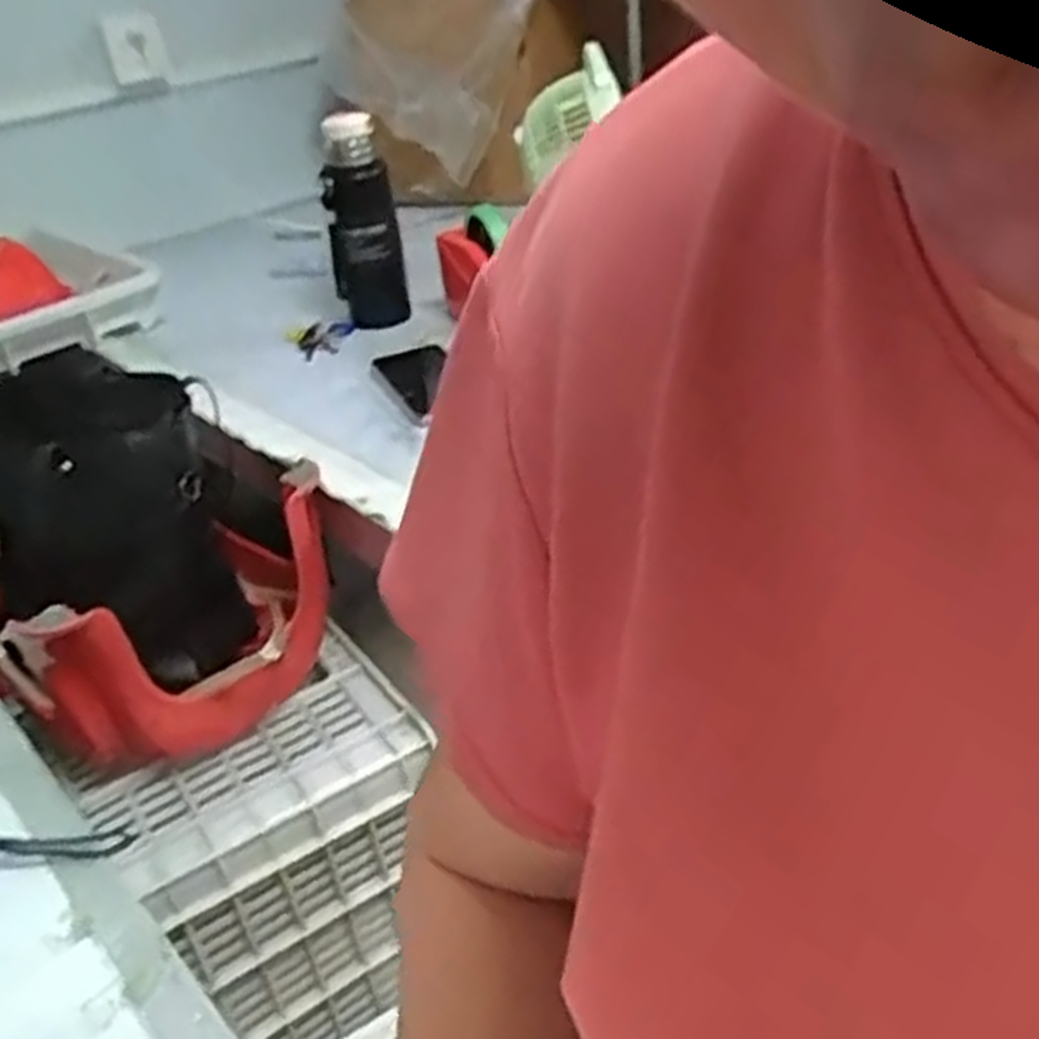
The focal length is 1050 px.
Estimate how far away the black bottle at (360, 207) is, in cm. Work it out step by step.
Edges: (345, 111), (381, 329)
Actual size ≈ 24.1 cm
Size in the image = sqrt((381 - 345)^2 + (329 - 111)^2) = 221 px
Distance = focal length * actual size / size in the image = 1050 * 24.1 / 221 = 114.5 cm
